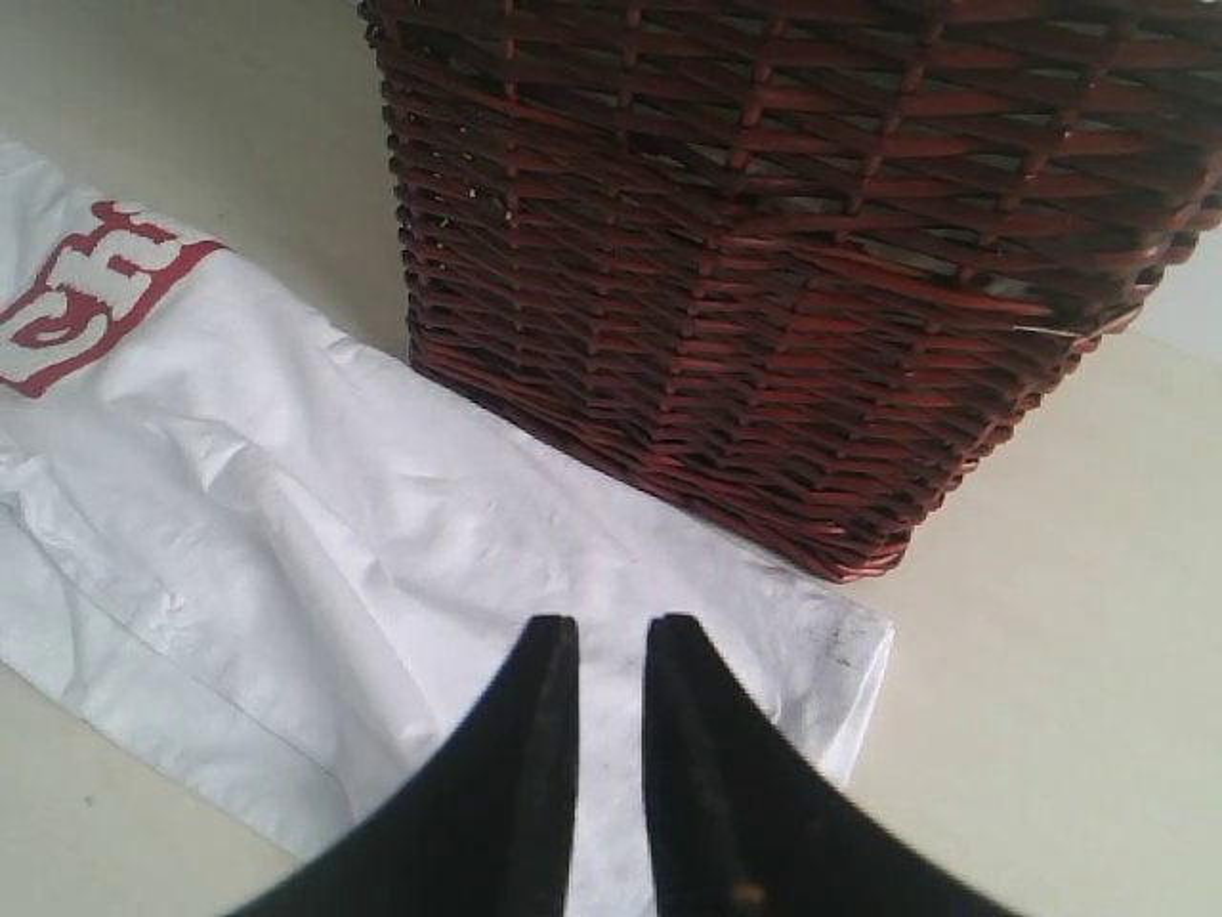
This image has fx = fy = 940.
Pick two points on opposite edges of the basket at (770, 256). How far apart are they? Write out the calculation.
Actual size ≈ 30.6 cm
Edges: (411, 290), (1150, 290)
Size in pixels = 1150 - 411 = 739 px
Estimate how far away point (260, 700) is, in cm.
40.8
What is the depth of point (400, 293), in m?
0.551
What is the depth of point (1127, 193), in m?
0.255
